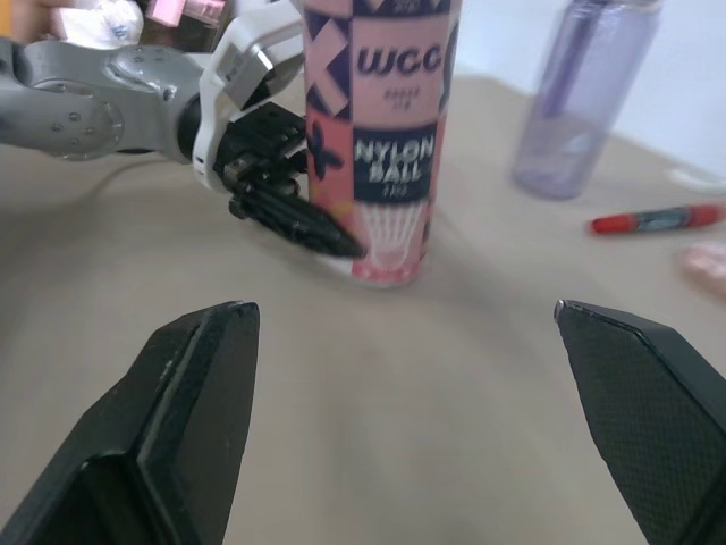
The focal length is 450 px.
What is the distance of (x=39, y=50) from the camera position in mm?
254

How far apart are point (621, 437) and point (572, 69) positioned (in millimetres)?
356

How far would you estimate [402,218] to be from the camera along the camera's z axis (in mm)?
247

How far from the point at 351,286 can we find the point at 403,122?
0.098m

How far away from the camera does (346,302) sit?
0.819 ft

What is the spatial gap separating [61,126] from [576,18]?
37.3 centimetres

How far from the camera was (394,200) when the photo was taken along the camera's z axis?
239 millimetres

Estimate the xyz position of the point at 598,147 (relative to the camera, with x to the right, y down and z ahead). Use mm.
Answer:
(201, -107, 375)

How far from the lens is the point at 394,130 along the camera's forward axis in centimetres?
21.5

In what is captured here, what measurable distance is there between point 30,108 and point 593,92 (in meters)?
0.389

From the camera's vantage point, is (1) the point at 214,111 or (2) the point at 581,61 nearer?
(1) the point at 214,111

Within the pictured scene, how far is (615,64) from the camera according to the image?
0.335 metres

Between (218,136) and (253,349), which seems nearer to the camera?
(253,349)

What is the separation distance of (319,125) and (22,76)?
17.7 cm

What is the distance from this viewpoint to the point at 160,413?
0.057 meters

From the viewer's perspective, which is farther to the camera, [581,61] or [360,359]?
[581,61]

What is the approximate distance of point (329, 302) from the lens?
0.247m

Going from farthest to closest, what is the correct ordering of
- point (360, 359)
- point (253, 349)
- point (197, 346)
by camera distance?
point (360, 359), point (253, 349), point (197, 346)

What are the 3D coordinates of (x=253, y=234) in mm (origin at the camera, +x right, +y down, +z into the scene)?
(-72, -25, 292)

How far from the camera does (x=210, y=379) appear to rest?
0.066m

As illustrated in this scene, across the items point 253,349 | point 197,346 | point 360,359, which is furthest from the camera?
point 360,359

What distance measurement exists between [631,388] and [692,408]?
13mm

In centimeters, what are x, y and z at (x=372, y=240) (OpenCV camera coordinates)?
(0.5, -1.8, 25.2)
